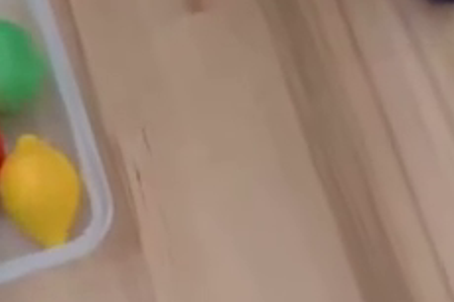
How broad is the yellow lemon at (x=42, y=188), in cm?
4.5 cm
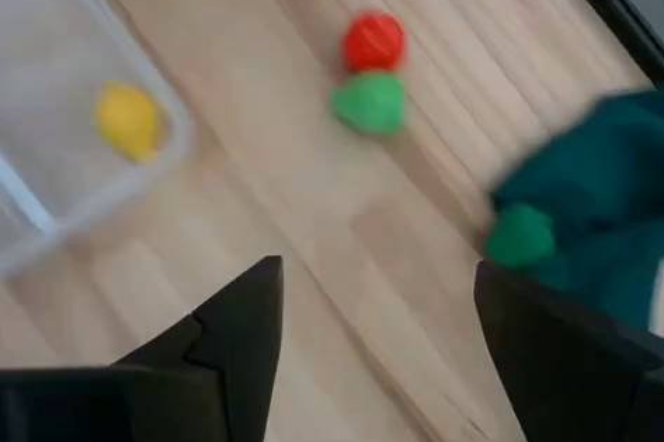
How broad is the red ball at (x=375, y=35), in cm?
5.0 cm
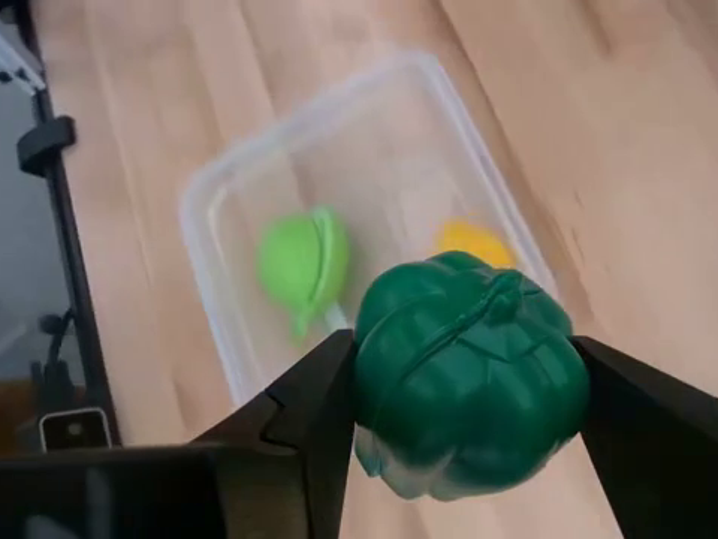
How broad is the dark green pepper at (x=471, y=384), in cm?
4.3 cm
